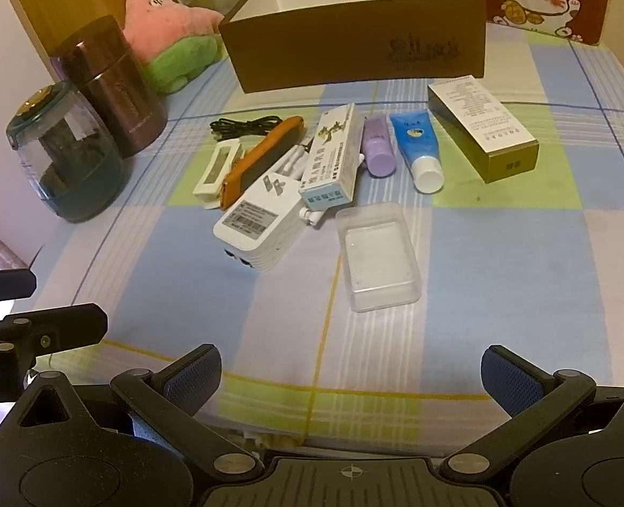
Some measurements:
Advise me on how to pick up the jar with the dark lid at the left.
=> Grip its sides firmly and keep it upright.
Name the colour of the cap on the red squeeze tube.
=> The tube is blue; its cap is white.
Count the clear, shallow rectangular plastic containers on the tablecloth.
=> One.
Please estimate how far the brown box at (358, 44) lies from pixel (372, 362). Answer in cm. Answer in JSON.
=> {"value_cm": 38.4}
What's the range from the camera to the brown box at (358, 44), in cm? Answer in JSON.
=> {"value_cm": 45.3}
